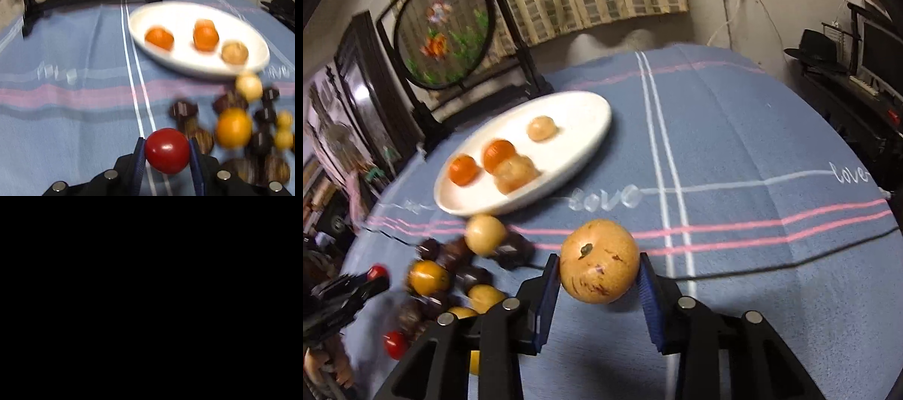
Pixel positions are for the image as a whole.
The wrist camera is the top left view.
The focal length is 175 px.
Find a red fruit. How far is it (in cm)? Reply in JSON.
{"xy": [167, 151], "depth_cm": 10.2}
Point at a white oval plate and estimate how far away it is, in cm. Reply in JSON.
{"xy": [160, 11], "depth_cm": 33.9}
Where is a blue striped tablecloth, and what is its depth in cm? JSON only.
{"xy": [53, 116], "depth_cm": 16.4}
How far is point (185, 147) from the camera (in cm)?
10.7
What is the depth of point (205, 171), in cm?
8.1
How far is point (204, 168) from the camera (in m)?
0.08
